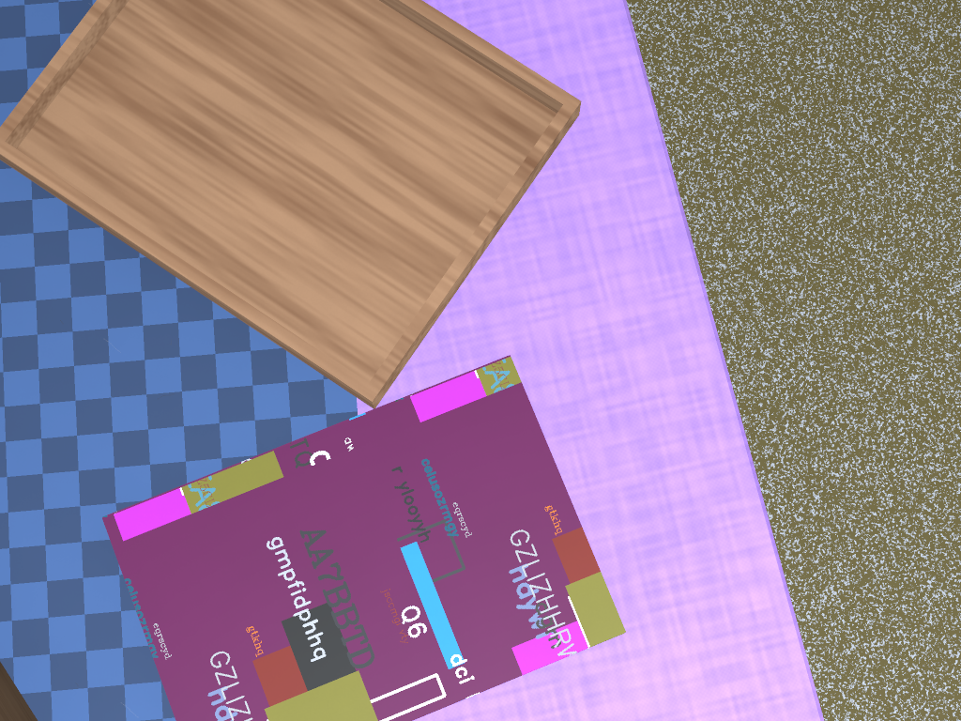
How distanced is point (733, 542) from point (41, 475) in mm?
320

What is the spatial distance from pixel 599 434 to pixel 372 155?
0.172 meters

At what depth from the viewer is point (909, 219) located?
1740 mm

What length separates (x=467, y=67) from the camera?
0.886m

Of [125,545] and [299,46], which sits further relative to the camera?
[299,46]

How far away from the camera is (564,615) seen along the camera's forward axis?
82.6cm

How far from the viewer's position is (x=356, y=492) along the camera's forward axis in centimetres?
83.8

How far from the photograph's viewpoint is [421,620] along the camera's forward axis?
2.710 ft

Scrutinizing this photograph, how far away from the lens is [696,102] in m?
1.764

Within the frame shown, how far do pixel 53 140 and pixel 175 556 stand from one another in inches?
8.28

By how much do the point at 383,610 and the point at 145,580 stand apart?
0.108 meters

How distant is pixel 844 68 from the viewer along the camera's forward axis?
177.1 cm

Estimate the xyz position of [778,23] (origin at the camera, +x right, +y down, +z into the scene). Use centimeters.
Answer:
(28.9, -32.7, 178.1)

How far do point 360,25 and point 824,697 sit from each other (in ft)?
3.154

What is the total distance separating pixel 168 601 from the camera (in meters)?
0.828

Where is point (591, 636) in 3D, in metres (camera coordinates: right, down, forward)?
(0.050, 0.124, 0.825)

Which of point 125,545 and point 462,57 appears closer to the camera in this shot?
point 125,545

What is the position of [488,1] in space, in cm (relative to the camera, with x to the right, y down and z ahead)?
(0.4, -17.5, 89.7)

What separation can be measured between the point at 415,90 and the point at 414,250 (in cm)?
7.9

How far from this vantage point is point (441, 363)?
33.86 inches
